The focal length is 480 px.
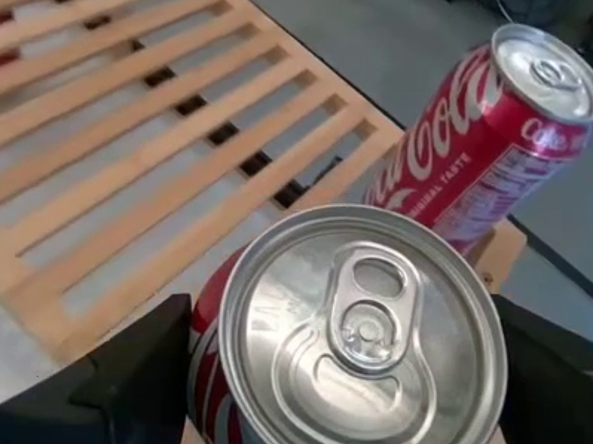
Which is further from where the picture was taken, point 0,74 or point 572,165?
point 572,165

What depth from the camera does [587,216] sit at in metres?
2.015

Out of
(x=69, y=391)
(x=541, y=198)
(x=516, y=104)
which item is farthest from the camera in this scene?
(x=541, y=198)

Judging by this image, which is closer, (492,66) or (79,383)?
(79,383)

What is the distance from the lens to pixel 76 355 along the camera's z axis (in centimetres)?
19.9

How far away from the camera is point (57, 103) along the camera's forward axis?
0.856 ft

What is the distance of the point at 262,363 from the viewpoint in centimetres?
8.2

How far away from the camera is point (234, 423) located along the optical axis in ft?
0.269

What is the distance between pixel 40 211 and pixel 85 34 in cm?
13.2

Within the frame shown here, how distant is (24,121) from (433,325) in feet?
0.787

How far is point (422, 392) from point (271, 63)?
30.1 cm

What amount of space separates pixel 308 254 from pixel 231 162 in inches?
7.52

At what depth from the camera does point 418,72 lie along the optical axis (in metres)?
2.165

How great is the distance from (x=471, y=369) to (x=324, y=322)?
0.028 meters

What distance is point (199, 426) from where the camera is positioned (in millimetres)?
90

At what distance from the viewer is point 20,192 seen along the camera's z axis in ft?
0.753

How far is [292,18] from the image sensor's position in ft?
6.830

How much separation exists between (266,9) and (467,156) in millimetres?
2055

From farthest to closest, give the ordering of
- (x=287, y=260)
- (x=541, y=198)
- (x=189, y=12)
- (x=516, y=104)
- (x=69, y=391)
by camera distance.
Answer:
(x=541, y=198), (x=189, y=12), (x=516, y=104), (x=287, y=260), (x=69, y=391)

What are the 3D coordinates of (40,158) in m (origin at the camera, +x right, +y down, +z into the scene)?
(-0.127, -0.032, 0.242)

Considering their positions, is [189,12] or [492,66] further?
[189,12]

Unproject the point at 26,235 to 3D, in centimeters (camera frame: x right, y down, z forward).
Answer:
(-12.2, 0.6, 21.8)

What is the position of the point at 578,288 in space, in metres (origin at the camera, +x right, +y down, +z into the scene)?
(1.051, 0.249, 1.775)
